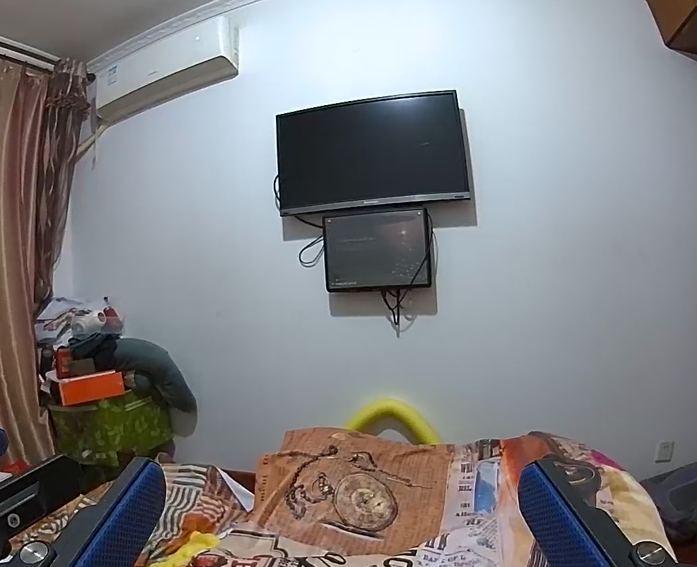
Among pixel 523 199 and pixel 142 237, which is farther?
pixel 142 237

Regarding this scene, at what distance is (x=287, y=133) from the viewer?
5.333 ft

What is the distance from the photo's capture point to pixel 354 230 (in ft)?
5.102

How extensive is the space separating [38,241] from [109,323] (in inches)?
27.83

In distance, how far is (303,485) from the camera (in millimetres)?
732

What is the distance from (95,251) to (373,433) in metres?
1.714

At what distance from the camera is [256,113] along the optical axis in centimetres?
174.3

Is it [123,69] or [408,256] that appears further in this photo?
[123,69]

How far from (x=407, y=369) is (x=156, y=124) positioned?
5.597 feet

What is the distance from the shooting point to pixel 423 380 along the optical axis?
1.567 meters

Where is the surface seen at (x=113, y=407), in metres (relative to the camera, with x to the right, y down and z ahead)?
(-0.963, 0.476, 1.465)

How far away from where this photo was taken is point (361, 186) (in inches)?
61.01

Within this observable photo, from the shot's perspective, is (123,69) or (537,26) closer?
(537,26)

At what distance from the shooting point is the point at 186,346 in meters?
1.823

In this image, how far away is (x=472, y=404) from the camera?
1518 millimetres

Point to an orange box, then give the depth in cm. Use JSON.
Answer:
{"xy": [91, 388], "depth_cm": 140.3}

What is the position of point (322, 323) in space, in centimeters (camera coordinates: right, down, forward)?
(-10.4, 16.0, 166.6)

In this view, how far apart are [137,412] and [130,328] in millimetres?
497
